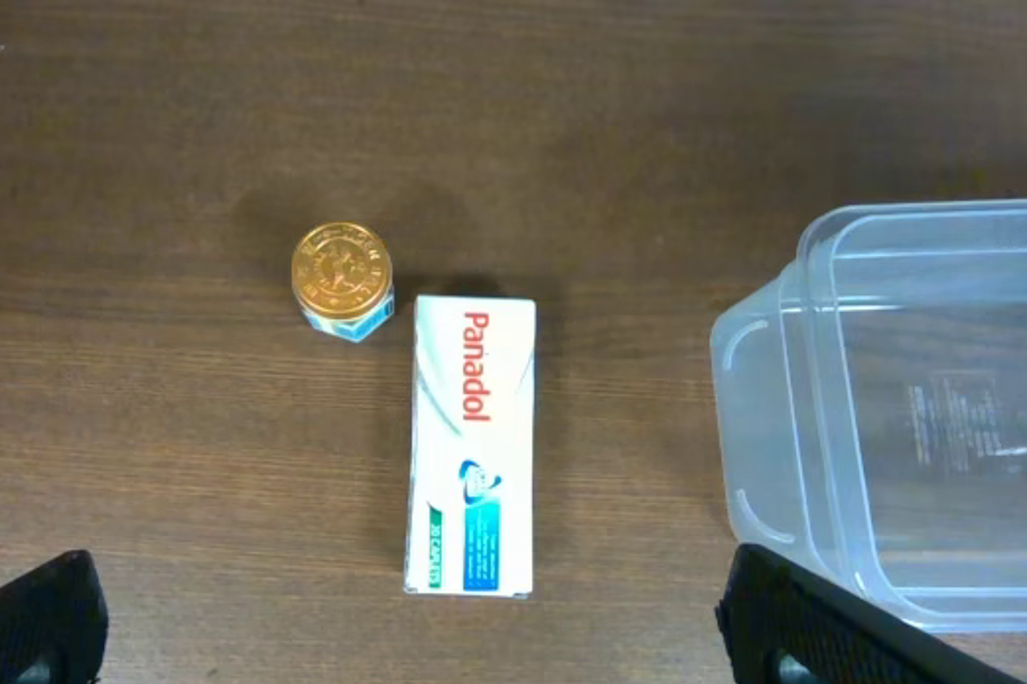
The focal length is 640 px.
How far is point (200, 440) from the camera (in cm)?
28.8
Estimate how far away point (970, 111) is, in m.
0.325
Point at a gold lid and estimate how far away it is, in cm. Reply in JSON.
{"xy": [342, 265], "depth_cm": 25.1}
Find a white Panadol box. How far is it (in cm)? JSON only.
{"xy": [468, 552], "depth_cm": 25.1}
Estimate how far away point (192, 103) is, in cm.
32.3
